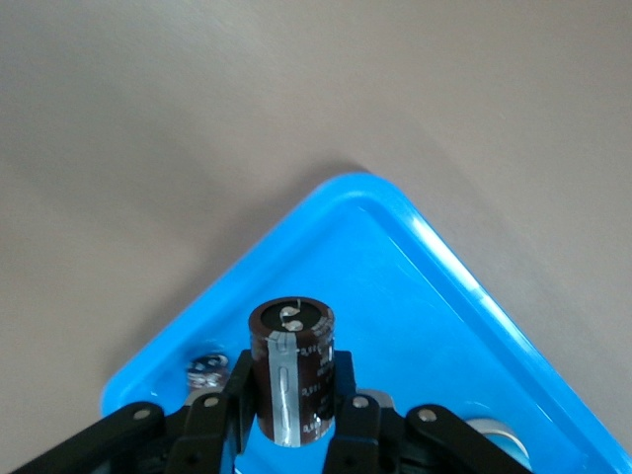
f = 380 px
[request] Give the capacitor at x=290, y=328's coordinates in the camera frame, in centimetres, with axes x right, y down, z forward.
[reply] -1.0, 2.9, 12.9
